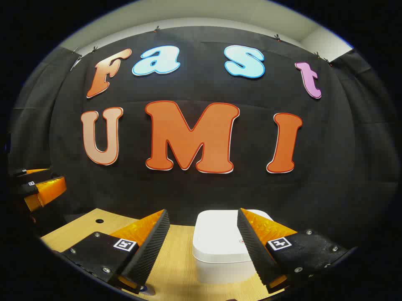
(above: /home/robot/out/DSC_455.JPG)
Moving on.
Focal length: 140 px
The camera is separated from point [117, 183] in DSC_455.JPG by 20.2 inches.
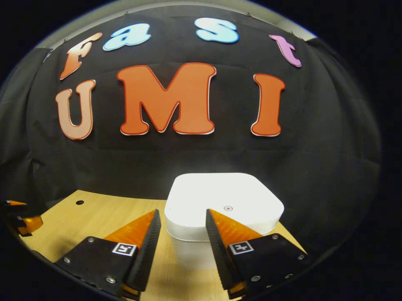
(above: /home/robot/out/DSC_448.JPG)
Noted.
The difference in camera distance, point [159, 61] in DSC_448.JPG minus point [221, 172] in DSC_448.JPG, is -7.7 inches.
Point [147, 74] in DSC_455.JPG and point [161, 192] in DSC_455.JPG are 23.0 inches apart.
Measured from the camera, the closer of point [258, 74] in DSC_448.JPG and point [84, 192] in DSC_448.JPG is point [258, 74] in DSC_448.JPG.
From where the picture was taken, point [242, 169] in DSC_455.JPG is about 20.5 inches away.
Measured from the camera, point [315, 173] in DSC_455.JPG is 20.6 inches away.
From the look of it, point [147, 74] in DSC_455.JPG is 18.1 inches from the camera.
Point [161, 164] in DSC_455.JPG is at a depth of 19.8 inches.
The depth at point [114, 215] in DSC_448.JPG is 15.7 inches.
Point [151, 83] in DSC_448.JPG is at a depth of 14.8 inches.
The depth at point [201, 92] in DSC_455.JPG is 18.7 inches.
